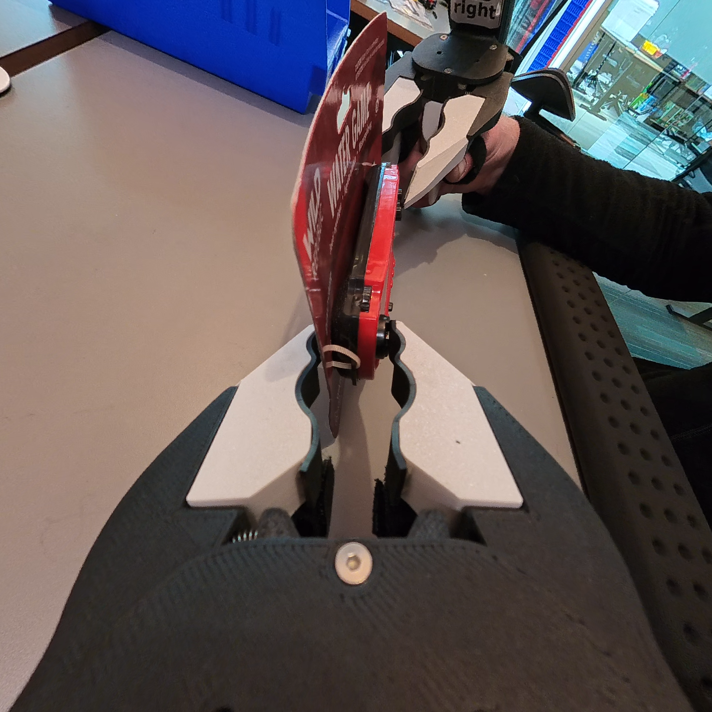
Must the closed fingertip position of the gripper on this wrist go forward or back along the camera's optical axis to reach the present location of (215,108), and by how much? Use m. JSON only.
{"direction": "forward", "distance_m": 0.156}

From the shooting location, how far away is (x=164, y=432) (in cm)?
15.4

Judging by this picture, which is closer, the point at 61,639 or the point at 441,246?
the point at 61,639

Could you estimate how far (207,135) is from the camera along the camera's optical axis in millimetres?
283

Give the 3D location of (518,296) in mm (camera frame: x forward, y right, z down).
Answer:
(326, 177, -65)

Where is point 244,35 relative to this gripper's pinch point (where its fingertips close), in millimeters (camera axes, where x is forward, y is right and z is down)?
(150, -113, -309)

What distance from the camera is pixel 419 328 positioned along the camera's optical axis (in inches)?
9.93

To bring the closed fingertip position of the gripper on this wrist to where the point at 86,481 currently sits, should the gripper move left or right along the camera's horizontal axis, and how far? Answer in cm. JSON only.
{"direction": "left", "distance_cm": 12.2}

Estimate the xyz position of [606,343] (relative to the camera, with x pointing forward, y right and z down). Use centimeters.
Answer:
(29.8, 25.0, -1.3)

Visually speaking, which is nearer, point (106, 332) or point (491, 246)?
point (106, 332)

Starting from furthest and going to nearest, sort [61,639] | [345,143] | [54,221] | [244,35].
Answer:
[244,35] > [54,221] > [345,143] > [61,639]

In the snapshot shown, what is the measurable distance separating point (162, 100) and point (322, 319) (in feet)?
1.122

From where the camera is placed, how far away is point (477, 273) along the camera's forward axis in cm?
32.0

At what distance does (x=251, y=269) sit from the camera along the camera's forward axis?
224 millimetres

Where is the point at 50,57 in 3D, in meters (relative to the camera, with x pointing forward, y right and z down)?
(0.263, -0.269, -0.263)

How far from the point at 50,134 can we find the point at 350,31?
1.505 m

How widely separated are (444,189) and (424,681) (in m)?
0.349

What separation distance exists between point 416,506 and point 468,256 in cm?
31.7

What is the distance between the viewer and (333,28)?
0.421 meters

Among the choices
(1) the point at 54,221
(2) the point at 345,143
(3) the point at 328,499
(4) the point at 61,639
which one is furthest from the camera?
(1) the point at 54,221

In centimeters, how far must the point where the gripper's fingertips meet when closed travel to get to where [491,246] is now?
28.8

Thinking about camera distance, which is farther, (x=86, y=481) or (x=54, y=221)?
(x=54, y=221)

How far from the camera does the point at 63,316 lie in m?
0.165

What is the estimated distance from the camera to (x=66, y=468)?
0.135 meters

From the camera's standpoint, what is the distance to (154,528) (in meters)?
0.058

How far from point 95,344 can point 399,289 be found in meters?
0.217

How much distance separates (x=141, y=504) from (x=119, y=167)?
10.97 inches
